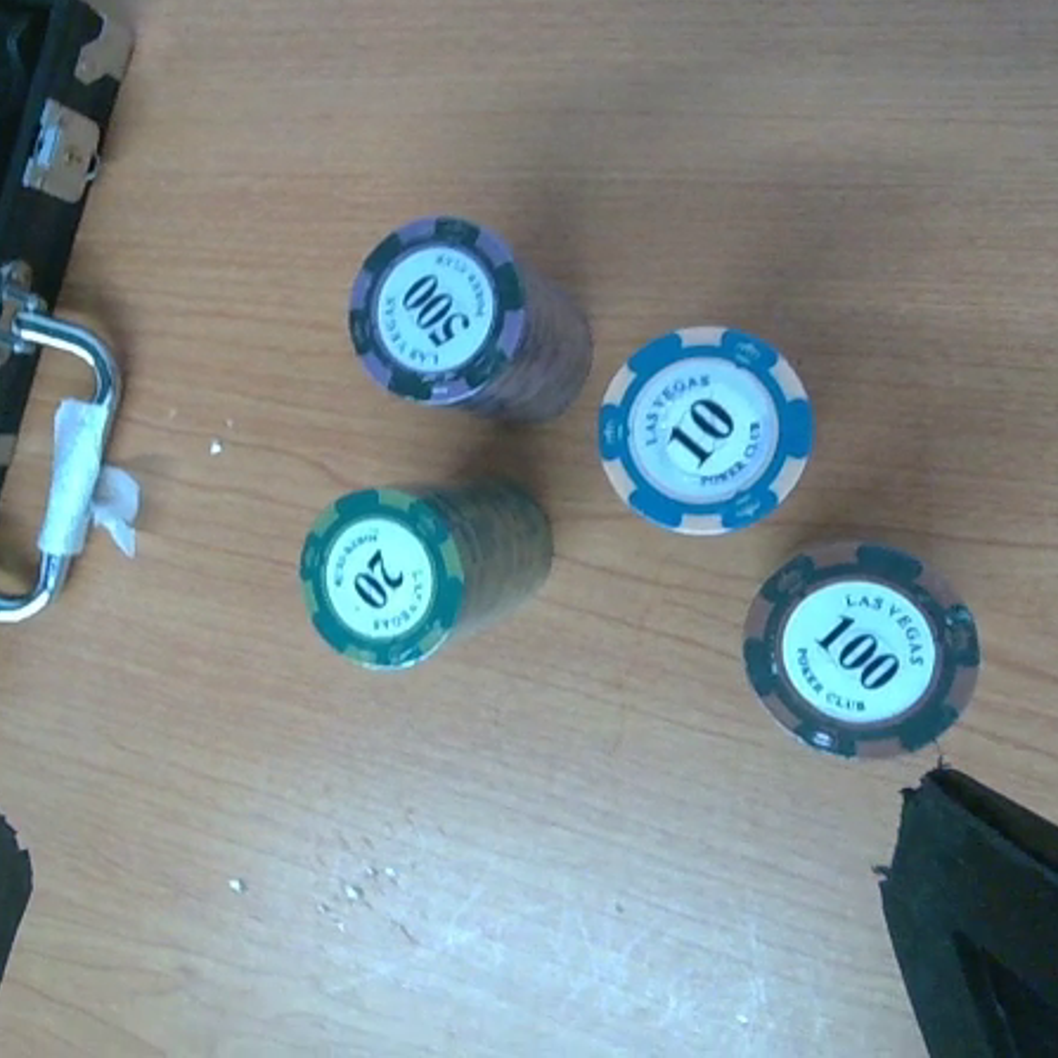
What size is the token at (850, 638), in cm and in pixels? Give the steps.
Actual span: about 3.9 cm
Edges: (780, 568), (942, 730)
Span in the image = sqrt((942 - 780)^2 + (730 - 568)^2) = 229 px
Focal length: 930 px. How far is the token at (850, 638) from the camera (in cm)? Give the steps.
Depth = focal length * actual span / span in the image = 930 * 3.9 / 229 = 15.8 cm
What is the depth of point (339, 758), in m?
0.283
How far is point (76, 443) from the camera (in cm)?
30.2
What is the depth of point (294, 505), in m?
0.288
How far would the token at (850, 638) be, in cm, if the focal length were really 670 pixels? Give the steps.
Depth = focal length * actual span / span in the image = 670 * 3.9 / 229 = 11.4 cm
